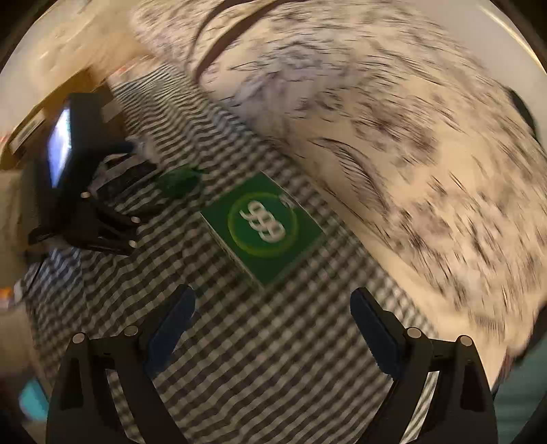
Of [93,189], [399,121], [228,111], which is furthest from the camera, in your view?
[228,111]

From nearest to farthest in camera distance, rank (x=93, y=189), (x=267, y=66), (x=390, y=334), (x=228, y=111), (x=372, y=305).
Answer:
(x=390, y=334)
(x=372, y=305)
(x=93, y=189)
(x=267, y=66)
(x=228, y=111)

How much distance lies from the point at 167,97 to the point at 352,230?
0.445 metres

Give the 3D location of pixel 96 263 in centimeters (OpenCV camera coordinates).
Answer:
(-23.9, 4.6, 20.8)

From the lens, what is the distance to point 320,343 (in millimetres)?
208

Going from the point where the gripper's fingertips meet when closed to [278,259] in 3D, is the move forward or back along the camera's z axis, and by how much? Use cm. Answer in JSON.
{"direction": "forward", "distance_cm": 4.0}

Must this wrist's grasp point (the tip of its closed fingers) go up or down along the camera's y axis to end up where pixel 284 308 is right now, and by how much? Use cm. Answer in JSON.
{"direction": "down", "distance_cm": 5.0}

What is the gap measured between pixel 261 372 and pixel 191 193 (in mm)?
238

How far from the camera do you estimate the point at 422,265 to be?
0.741ft

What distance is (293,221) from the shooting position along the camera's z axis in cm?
18.5

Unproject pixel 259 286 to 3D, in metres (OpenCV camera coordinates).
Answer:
(-0.011, 0.043, 0.159)

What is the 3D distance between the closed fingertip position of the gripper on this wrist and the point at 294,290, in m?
0.109

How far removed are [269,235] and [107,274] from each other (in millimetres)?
220

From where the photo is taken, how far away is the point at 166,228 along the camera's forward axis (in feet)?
0.803

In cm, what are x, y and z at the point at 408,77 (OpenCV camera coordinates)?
(18.1, -20.5, 18.5)

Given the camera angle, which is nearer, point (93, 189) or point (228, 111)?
point (93, 189)

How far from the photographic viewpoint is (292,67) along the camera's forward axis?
234mm

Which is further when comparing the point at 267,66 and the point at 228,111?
the point at 228,111

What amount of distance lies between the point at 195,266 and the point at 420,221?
0.275m

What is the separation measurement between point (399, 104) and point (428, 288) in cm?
24.9

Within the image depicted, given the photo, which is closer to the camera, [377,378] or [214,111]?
[377,378]

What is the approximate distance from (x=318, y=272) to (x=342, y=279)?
0.102ft

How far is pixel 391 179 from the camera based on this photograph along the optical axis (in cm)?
21.7

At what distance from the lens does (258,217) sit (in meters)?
0.182

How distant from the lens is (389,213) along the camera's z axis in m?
0.230

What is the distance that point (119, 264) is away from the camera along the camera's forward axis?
21.4 cm

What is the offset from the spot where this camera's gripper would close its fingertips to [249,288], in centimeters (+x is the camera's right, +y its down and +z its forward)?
(-2.8, 2.8, 9.9)
